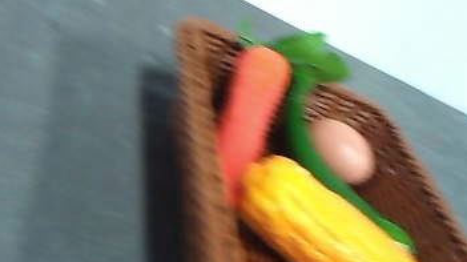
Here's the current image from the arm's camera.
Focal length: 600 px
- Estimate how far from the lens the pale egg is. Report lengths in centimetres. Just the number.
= 43.5
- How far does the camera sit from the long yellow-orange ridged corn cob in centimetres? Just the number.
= 31.4
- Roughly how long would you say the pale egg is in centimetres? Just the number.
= 5.8
